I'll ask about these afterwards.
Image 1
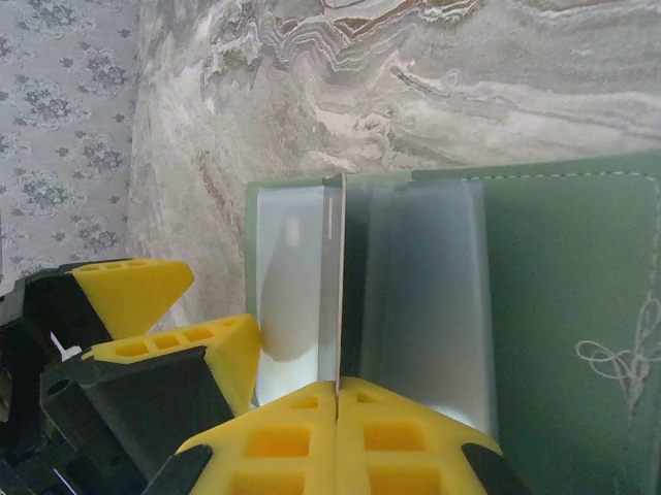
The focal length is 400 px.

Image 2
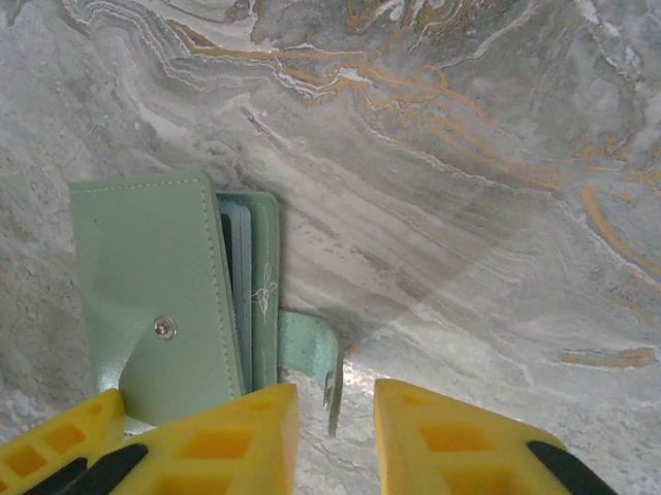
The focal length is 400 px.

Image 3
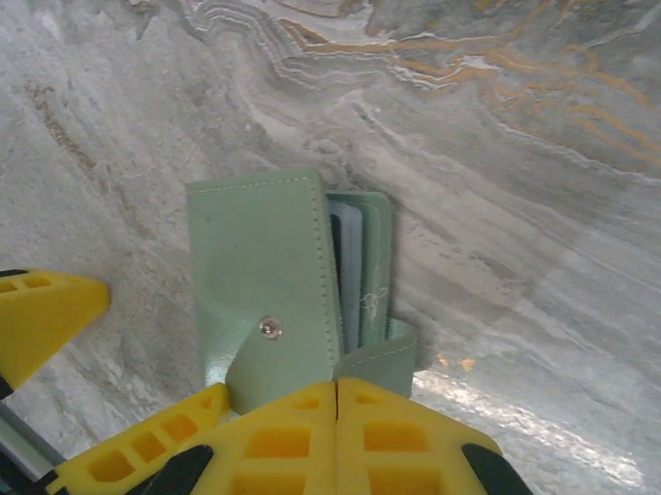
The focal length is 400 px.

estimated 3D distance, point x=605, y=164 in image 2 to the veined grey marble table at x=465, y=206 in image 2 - 3.9 cm
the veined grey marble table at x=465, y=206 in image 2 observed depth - 12.3 cm
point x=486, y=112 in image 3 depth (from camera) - 11.6 cm
